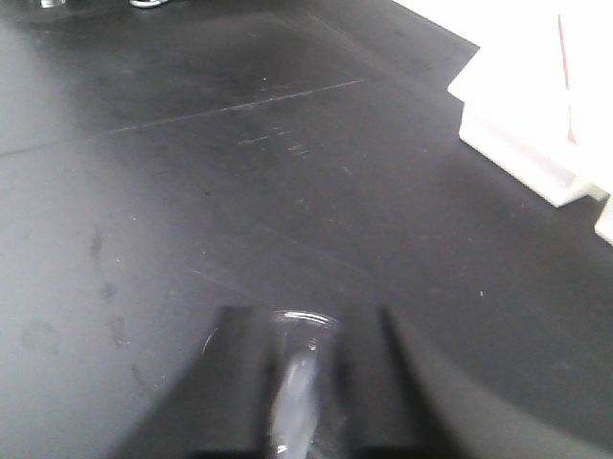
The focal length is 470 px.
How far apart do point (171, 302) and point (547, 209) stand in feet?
1.106

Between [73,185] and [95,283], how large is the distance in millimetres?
115

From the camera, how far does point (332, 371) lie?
0.086 m

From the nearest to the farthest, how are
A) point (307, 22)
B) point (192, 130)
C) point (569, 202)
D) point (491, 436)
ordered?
1. point (491, 436)
2. point (569, 202)
3. point (192, 130)
4. point (307, 22)

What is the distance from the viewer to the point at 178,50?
0.609 m

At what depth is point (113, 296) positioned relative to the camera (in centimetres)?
32.8

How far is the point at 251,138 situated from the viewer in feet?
1.581

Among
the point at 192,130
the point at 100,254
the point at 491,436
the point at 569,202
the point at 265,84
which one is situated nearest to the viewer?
the point at 491,436

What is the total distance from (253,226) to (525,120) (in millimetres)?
261

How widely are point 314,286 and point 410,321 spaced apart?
0.072 metres

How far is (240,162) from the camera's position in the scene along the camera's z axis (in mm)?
452

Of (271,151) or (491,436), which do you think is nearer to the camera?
(491,436)

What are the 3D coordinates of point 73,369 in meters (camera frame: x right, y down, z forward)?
(-0.140, 0.094, 0.288)

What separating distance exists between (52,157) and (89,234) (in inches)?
4.46

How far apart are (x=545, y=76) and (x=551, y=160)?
12.0 cm

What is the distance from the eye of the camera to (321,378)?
0.506 feet

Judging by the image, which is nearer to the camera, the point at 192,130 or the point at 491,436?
the point at 491,436

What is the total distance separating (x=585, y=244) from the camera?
0.403m

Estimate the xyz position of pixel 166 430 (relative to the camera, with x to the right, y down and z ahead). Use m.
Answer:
(-0.020, 0.031, 0.067)

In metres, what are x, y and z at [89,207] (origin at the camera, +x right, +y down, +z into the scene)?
(-0.177, -0.006, 0.390)

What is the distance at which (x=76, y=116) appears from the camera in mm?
485

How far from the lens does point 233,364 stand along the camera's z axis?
0.276 ft

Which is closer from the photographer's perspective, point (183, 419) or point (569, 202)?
point (183, 419)
